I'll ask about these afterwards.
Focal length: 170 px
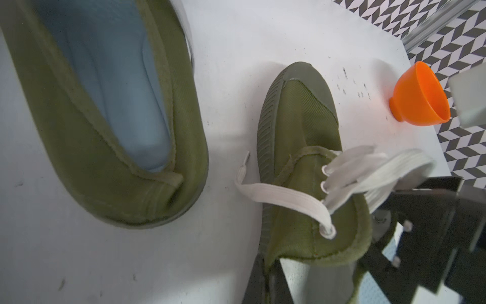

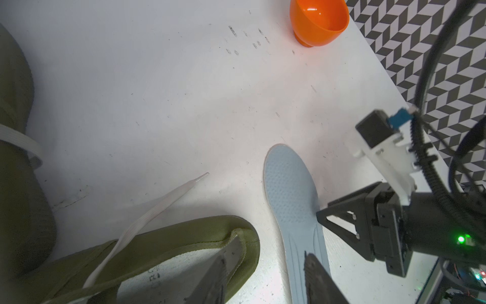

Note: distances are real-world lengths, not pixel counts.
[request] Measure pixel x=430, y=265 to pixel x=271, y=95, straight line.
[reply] roughly 42 centimetres
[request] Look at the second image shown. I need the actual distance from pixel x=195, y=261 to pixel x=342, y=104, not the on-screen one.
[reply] Roughly 35 centimetres in a straight line.
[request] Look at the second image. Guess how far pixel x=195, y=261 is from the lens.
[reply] 18 centimetres, roughly.
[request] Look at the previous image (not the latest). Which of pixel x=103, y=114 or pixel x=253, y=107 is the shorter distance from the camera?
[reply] Pixel x=103, y=114, by the look of it.
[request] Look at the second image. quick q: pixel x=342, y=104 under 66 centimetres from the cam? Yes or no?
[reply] yes
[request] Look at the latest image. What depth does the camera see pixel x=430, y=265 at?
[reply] Somewhere near 32 centimetres.
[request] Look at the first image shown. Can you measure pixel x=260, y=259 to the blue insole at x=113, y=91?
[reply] I get 14 centimetres.
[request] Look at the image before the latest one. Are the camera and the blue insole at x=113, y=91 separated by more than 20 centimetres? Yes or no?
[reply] no
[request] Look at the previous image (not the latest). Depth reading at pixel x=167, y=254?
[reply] About 12 centimetres.
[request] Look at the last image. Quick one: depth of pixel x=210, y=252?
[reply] It's 19 centimetres away.
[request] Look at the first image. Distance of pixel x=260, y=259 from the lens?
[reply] Roughly 8 centimetres.
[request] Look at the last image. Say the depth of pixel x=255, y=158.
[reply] That's 26 centimetres.
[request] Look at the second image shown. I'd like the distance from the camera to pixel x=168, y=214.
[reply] Estimated at 21 centimetres.
